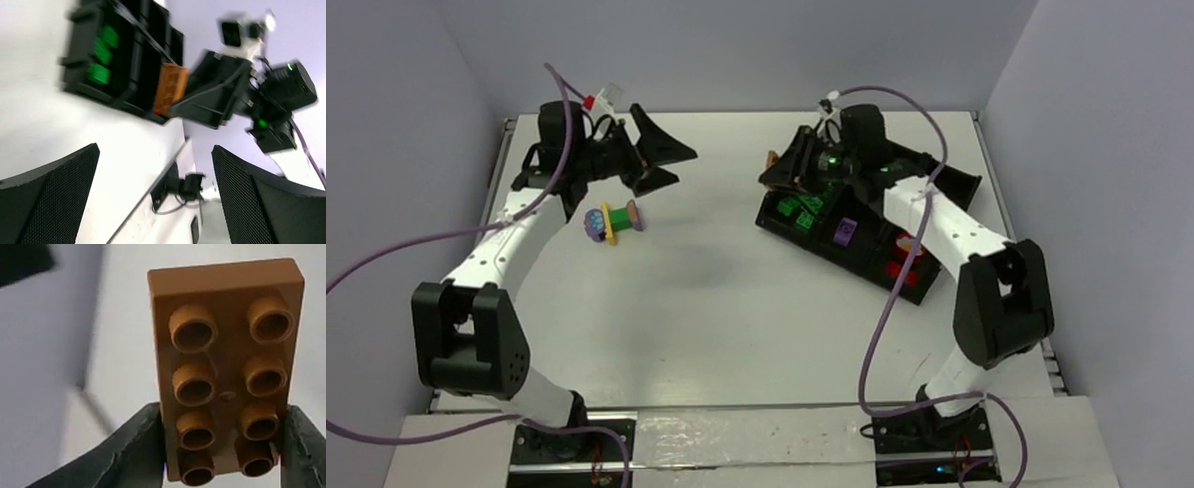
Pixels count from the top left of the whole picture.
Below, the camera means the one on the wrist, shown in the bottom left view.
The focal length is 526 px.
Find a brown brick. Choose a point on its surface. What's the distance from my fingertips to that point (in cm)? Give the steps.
Where the fingertips would meet: at (222, 416), depth ≈ 14.9 cm
Brown brick: at (227, 370), depth ≈ 11.8 cm
Forward = object depth - fingertip depth = 11.8 - 14.9 = -3.1 cm
Right of the fingertips ≈ 0.2 cm
Down from the fingertips ≈ -1.4 cm
Straight-line distance = sqrt(forward^2 + right^2 + down^2) = sqrt((-3.1)^2 + 0.2^2 + (-1.4)^2) = 3.4 cm
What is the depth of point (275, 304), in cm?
10.5
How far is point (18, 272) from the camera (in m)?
0.25
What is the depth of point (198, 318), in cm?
10.3
